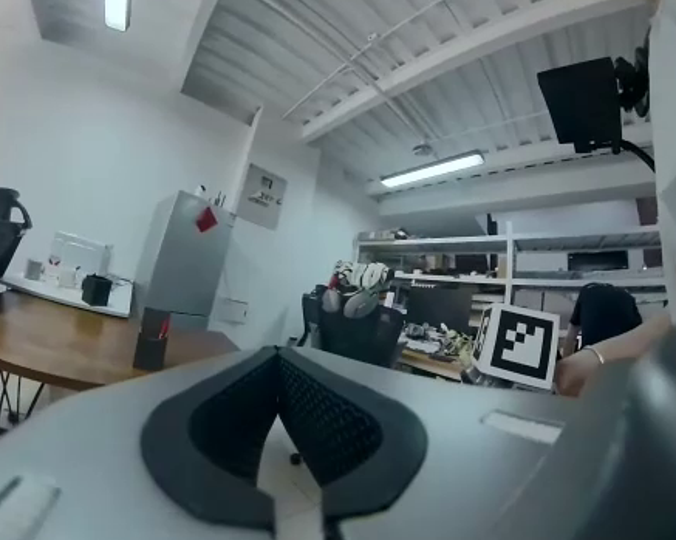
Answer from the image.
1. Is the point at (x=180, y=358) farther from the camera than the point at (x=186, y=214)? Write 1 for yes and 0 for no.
0
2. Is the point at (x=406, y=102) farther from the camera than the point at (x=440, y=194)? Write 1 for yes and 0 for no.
0
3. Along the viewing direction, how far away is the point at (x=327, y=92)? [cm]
200
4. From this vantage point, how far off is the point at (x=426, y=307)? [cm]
242
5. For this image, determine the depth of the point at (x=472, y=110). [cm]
201
